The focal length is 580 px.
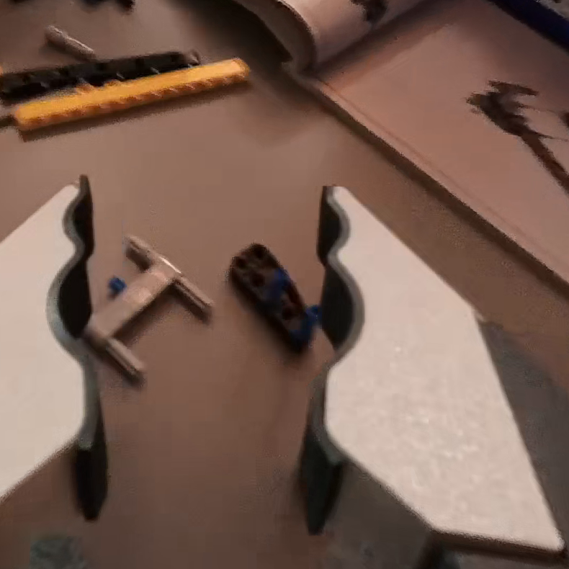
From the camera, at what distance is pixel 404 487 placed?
7.1cm

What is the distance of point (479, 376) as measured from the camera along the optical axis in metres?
0.086

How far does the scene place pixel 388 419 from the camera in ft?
0.258

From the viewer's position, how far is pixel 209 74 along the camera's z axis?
244 mm

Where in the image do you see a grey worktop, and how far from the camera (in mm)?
(266,142), 242 mm

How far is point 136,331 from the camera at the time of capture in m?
0.190

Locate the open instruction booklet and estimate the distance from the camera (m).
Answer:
(454,142), 0.259 m

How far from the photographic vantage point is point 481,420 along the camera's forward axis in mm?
80

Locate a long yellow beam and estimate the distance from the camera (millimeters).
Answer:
(132, 95), 230 millimeters

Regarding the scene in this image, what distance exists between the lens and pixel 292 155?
241 millimetres

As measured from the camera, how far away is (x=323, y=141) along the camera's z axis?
249 mm

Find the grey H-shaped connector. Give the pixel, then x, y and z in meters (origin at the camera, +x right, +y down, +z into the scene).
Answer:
(142, 302), at (-0.048, 0.005, 0.188)
